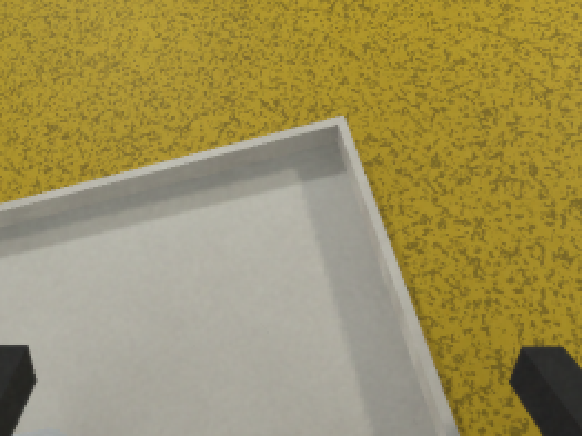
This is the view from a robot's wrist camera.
Prompt: What vertical correction in the tool frame aligns the tool tip with pixel [96, 105]?
Options: down: 0.025 m | up: 0.025 m
Response: up: 0.025 m

Prompt: What depth does the camera see the tray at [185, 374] at?
Options: 0.077 m | 0.143 m
Response: 0.143 m

Prompt: In the end effector's frame, what displacement reaches pixel [34, 163]?
Options: right: 0.090 m / up: 0.006 m / forward: 0.095 m | left: 0.090 m / up: 0.006 m / forward: 0.095 m
Response: left: 0.090 m / up: 0.006 m / forward: 0.095 m

Prompt: What's the straight-line gap from fingertip to pixel [472, 325]?
Options: 0.070 m | 0.040 m | 0.121 m
Response: 0.070 m

